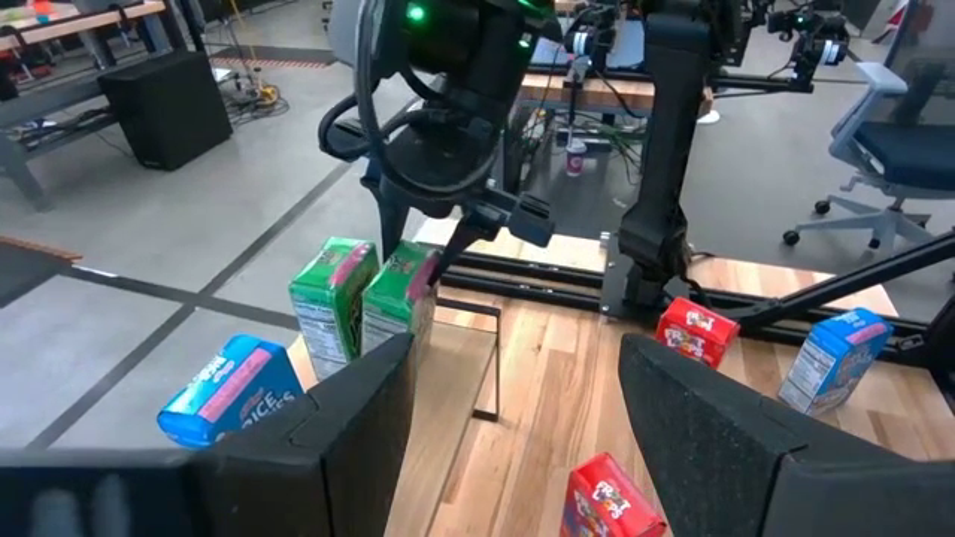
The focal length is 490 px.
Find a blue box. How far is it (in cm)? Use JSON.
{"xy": [846, 337], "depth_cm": 50.7}
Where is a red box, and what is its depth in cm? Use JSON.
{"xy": [697, 333], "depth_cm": 53.0}
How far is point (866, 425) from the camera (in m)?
0.563
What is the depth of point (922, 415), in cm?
57.2
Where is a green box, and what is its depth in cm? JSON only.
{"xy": [326, 288], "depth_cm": 36.7}
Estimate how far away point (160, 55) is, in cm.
302.8
